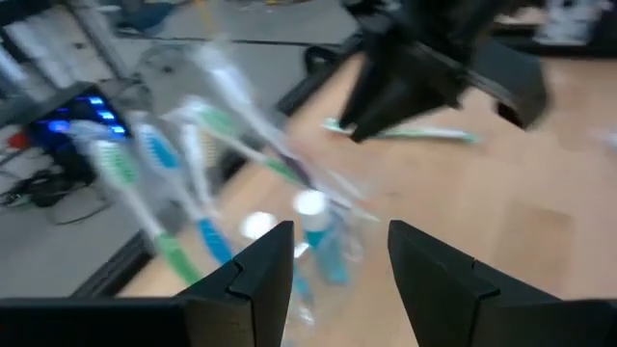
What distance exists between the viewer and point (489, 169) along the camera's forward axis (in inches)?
12.60

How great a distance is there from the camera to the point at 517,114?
0.566 ft

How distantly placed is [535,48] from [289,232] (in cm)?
51.2

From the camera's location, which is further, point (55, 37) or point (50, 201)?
point (55, 37)

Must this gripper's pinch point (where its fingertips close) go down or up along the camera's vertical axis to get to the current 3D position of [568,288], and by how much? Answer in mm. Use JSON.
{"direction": "down", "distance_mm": 63}

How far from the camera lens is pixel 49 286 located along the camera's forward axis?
1.46 m

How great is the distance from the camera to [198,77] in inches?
110.96

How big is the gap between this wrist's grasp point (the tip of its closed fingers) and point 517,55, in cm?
13.8

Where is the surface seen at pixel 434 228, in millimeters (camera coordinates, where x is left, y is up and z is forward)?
(-113, -48, 286)

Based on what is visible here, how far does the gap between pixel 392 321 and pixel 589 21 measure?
0.49m

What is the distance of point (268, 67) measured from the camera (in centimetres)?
262.9

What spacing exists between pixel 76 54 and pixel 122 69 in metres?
0.40

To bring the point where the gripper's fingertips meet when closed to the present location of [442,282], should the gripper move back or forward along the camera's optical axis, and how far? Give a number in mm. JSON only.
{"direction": "back", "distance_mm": 39}

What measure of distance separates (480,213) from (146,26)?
3.35m

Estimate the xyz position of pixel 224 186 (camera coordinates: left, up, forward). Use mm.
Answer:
(110, -13, 395)

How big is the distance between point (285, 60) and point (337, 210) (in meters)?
2.65

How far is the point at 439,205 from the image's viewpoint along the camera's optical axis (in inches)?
11.90

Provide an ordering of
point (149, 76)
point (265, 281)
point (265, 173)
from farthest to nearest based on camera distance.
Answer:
1. point (149, 76)
2. point (265, 173)
3. point (265, 281)

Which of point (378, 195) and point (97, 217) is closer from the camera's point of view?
point (378, 195)

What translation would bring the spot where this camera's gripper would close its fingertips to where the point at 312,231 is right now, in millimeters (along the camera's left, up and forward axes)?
(9, -20, 109)

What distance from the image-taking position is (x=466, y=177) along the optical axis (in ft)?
1.05

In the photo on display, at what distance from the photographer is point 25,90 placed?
1900mm

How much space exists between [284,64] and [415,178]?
8.199ft

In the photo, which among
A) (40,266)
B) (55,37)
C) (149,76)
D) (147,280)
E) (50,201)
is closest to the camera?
(147,280)

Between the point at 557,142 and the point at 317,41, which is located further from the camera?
the point at 317,41

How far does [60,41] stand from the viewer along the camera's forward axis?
2464mm

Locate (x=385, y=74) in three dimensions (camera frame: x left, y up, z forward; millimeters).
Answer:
(-57, 78, 239)
